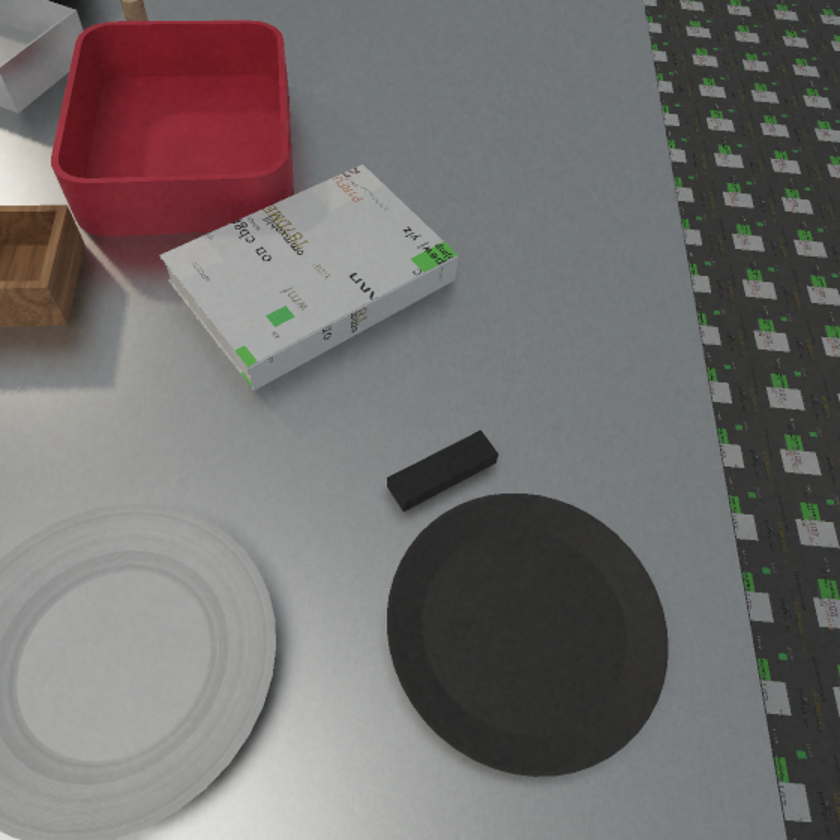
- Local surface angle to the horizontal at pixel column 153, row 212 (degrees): 90
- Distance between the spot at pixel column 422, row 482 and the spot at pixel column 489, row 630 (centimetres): 10.9
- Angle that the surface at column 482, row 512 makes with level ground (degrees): 27
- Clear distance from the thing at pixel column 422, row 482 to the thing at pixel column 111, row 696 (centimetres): 10.5
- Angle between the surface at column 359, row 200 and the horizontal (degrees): 0
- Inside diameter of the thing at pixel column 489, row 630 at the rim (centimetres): 17.6
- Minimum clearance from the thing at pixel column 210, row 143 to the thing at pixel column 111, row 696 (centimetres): 26.8
